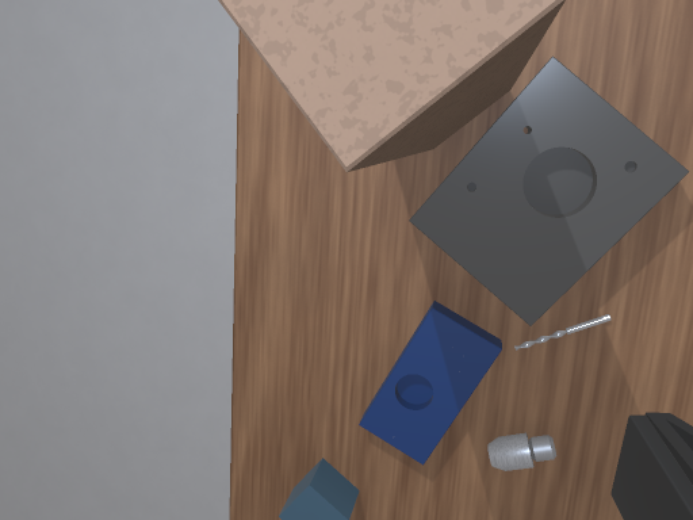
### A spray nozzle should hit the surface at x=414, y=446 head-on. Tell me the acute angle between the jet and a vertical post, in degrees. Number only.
0

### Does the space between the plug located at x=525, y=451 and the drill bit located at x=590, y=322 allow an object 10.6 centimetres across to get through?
no

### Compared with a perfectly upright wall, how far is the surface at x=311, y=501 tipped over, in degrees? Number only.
90

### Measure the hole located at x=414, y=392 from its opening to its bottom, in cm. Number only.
0.8

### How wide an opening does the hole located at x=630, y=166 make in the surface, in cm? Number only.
0.6

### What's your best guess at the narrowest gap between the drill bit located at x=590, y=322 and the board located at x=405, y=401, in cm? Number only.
0.8

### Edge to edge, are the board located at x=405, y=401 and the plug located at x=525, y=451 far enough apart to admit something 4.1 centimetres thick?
no

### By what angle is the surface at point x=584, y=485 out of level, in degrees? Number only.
0

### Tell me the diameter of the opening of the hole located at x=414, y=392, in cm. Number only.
2.3

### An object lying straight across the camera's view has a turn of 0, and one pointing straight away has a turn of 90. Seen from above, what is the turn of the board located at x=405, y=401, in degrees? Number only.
61

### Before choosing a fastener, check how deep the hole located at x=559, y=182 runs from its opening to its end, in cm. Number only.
1.3

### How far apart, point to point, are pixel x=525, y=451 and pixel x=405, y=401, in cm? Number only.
7.4

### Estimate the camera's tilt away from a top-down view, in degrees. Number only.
17

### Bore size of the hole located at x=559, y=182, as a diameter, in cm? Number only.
3.6

